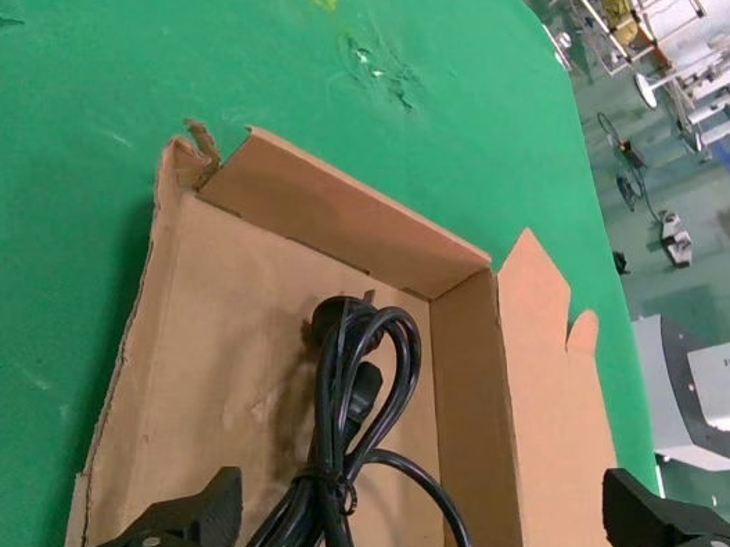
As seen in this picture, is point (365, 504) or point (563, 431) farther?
point (563, 431)

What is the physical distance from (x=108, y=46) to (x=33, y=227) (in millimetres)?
109

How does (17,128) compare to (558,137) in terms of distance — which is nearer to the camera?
(17,128)

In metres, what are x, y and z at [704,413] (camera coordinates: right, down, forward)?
(1.319, 0.544, 2.061)

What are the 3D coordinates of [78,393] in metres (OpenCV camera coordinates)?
(-0.109, 0.046, 0.209)

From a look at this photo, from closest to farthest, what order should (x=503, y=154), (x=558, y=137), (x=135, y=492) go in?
(x=135, y=492)
(x=503, y=154)
(x=558, y=137)

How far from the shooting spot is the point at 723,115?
499.6cm

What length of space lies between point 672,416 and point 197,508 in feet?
7.24

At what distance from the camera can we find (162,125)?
0.28 meters

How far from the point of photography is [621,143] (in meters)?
3.75

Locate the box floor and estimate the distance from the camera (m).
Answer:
(214, 339), 0.252 m

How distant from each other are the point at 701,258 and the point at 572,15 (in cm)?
213.2

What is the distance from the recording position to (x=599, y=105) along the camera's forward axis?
12.322ft

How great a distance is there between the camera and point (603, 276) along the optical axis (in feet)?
1.95

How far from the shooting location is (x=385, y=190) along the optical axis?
383mm

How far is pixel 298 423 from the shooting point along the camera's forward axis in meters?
0.27

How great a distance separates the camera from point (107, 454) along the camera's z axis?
173mm

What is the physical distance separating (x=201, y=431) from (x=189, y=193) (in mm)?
112
